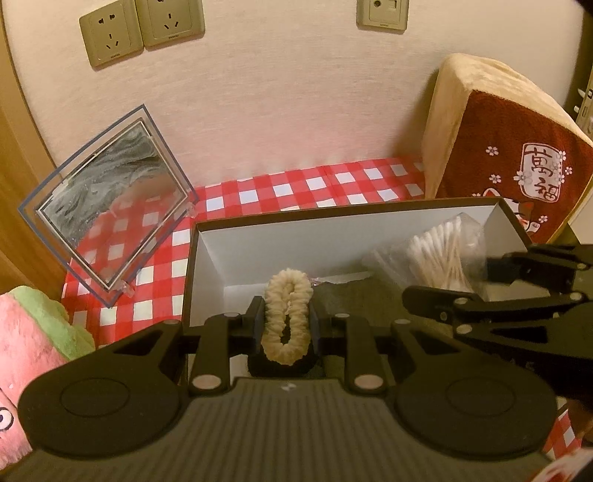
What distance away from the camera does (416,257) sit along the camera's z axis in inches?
6.56

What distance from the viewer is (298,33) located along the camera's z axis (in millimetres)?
302

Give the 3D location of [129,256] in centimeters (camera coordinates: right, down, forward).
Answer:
(-20.9, 2.8, 32.2)

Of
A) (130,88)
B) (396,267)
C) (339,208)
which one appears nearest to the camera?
(396,267)

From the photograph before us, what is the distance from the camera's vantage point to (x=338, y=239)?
0.898ft

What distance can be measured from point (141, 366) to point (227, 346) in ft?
0.091

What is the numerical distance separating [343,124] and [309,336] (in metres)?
0.382

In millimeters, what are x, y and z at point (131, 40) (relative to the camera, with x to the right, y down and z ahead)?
(-205, -255, 251)

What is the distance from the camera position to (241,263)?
0.288 metres

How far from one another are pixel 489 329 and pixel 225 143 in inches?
16.20

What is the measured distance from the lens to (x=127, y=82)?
0.295 m

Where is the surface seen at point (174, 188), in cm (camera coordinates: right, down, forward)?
(-16.6, -6.8, 37.5)

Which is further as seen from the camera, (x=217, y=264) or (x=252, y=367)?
(x=217, y=264)

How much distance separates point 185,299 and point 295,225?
117mm

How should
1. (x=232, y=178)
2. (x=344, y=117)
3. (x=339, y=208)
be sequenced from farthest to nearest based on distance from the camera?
(x=232, y=178) → (x=344, y=117) → (x=339, y=208)

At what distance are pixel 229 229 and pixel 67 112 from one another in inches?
13.24

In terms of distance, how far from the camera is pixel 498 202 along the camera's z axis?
0.831 feet

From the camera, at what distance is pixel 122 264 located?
31.3 cm

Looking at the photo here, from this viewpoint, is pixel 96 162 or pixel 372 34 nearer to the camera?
pixel 96 162

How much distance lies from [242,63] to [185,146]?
15.4 centimetres

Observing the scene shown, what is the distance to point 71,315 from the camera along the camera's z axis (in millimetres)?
288

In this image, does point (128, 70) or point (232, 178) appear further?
point (232, 178)

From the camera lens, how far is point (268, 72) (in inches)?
13.40
